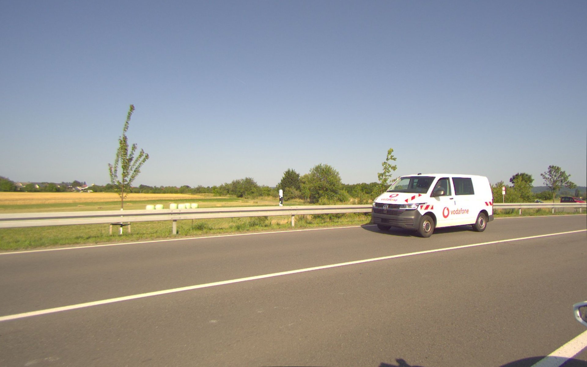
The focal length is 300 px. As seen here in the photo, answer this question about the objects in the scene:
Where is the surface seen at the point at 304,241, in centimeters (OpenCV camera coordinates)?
(22, 137, 777)

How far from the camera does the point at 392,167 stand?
1945 centimetres

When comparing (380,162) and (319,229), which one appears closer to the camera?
(319,229)

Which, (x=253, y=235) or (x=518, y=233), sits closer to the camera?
(x=253, y=235)

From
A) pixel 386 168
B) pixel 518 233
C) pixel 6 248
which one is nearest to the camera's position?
pixel 6 248

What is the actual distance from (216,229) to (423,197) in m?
6.59

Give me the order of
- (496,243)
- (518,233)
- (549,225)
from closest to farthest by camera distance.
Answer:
(496,243) → (518,233) → (549,225)

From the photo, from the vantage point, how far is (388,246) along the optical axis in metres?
7.54

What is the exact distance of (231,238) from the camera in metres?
8.00

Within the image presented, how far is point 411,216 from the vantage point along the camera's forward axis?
9619 millimetres

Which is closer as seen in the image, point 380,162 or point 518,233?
point 518,233

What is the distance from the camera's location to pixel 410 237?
8.75 meters

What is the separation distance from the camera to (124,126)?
1192 cm

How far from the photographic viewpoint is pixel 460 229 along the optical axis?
10504 mm

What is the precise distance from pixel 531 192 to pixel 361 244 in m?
61.4

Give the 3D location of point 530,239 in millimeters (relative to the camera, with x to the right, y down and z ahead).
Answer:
(6801, 1498, 8731)

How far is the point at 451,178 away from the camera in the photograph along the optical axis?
10.4 metres

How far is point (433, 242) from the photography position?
26.2ft

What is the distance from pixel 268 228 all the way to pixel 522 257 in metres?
6.66

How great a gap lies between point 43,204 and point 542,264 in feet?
241

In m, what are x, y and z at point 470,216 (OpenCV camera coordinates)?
(6.05, 1.02, 10.39)

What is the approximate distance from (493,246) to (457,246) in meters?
0.93

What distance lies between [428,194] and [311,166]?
6762 centimetres
